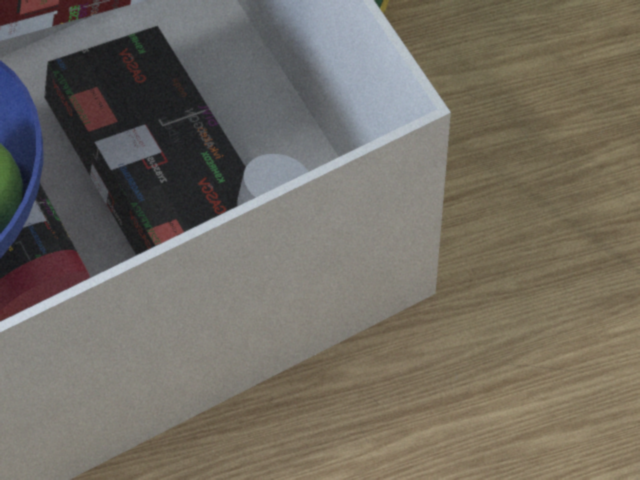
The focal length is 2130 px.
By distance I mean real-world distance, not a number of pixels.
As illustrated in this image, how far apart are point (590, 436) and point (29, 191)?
38.0 centimetres

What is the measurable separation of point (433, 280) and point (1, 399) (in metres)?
0.305

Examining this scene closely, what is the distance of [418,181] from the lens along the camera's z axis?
1205mm

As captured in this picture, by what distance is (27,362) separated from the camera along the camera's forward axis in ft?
3.740

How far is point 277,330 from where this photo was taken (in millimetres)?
1272

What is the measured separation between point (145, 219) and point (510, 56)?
28.7 centimetres

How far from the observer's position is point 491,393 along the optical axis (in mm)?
1318

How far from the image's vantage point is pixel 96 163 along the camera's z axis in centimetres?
135.1

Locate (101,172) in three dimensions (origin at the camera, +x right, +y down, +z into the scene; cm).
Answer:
(-13.8, -4.3, 134.9)

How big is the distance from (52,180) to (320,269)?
240 millimetres

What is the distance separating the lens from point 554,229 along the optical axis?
1371mm

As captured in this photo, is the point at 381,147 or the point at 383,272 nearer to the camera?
the point at 381,147

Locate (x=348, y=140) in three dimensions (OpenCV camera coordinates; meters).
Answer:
(0.018, -0.063, 1.354)

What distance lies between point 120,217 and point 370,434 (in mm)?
210

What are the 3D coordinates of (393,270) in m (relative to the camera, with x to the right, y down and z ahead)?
(0.044, 0.018, 1.288)

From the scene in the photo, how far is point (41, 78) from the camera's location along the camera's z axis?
142.5cm

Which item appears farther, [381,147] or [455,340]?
[455,340]

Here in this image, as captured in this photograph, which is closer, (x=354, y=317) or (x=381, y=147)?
(x=381, y=147)

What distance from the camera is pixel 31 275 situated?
1.245 metres

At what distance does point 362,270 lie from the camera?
126.5 centimetres

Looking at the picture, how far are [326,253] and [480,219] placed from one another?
0.185 metres
